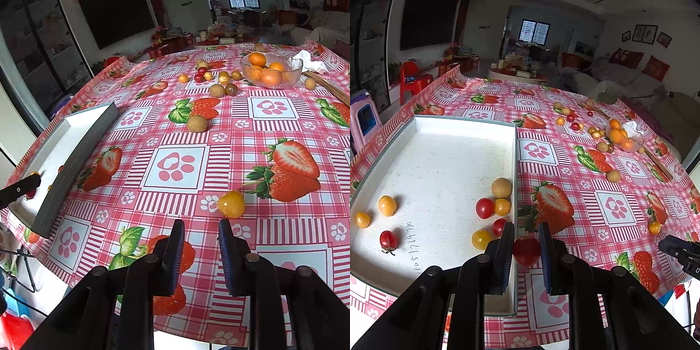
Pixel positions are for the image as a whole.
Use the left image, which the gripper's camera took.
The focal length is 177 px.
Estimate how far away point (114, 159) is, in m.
0.242
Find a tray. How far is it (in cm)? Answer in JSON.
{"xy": [76, 157], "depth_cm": 23.5}
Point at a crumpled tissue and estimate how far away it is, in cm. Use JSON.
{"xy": [309, 61], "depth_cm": 27.8}
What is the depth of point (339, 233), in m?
0.118
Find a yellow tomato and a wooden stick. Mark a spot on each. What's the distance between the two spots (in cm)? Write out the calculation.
Yellow tomato: pixel (231, 204), depth: about 14.4 cm
Wooden stick: pixel (339, 97), depth: about 22.4 cm
Offset in the image plane: about 29.4 cm
Depth offset = 22.4 - 14.4 = 8.0 cm
Distance = sqrt(offset in the image plane^2 + depth offset^2) = sqrt(29.4^2 + 8.0^2) = 30.5 cm
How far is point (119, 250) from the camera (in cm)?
15.5
